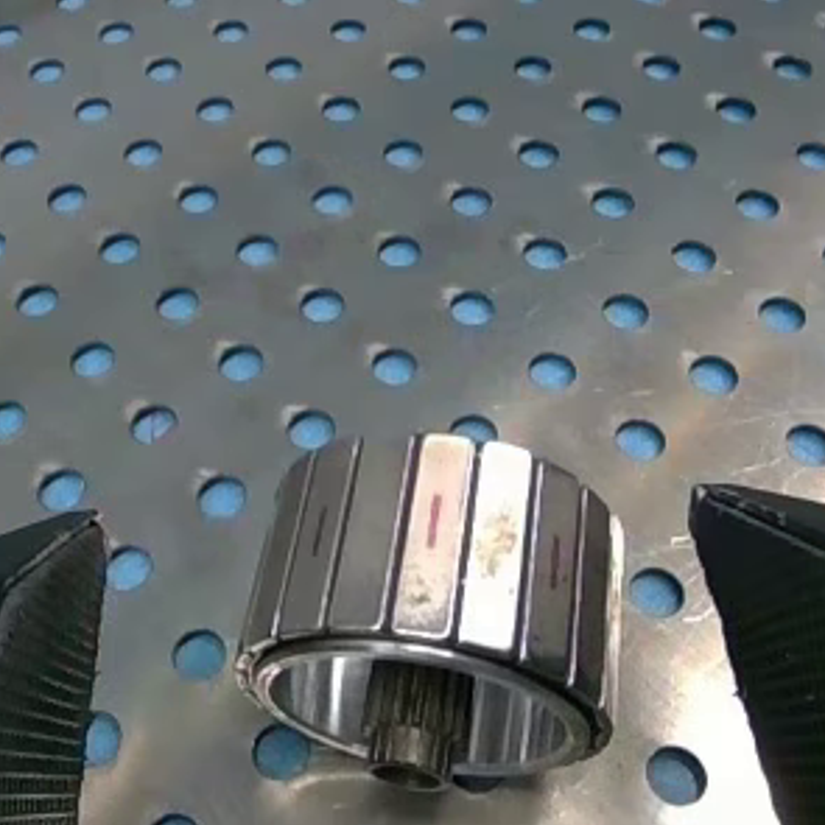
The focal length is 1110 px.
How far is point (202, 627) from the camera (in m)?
0.131
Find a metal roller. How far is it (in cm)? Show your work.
Position in the image: (429, 630)
Edge pixels: (252, 597), (617, 628)
Apparent size = sqrt((617 - 252)^2 + (628 - 597)^2) = 366 px
Physical size ≈ 3.3 cm
Depth = focal length * physical size / apparent size = 1110 * 3.3 / 366 = 10.0 cm
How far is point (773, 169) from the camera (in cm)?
17.0
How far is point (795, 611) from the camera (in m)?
0.089
